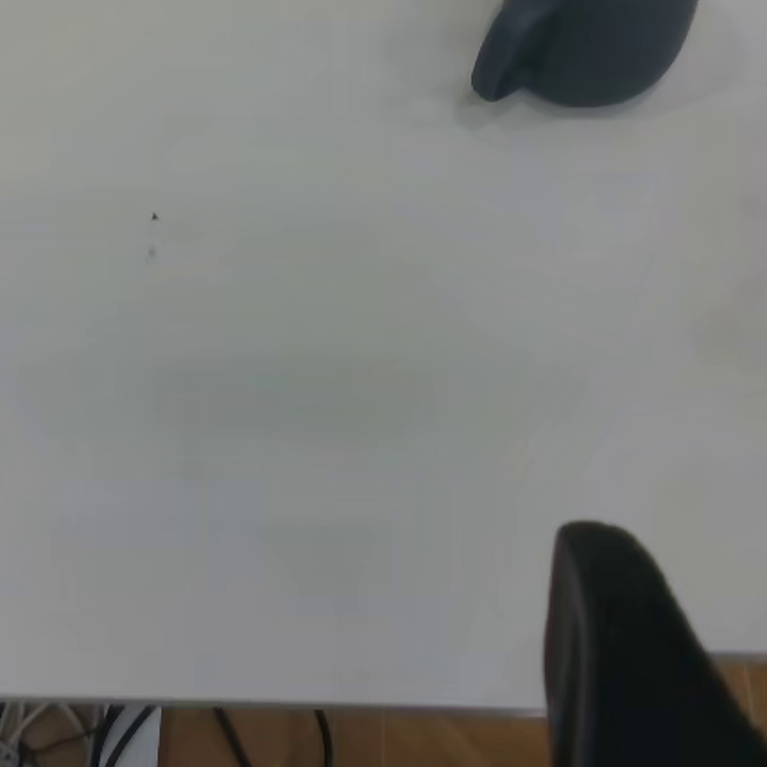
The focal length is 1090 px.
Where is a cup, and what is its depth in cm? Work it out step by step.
Position in the image: (603, 6)
Edges: (500, 7), (696, 7)
Size in pixels = 696 - 500 = 196 px
True size ≈ 9.5 cm
Distance from the camera = focal length · true size / size in pixels = 1090 · 9.5 / 196 = 52.8 cm
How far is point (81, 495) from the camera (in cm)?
49.0
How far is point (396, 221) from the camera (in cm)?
55.4
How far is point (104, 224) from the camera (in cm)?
55.4
